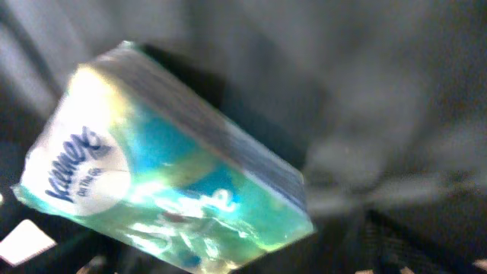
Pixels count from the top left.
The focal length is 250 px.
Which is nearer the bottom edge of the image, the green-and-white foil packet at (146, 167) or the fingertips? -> the fingertips
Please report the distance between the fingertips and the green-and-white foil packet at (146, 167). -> 48 mm
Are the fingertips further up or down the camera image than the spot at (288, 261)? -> up
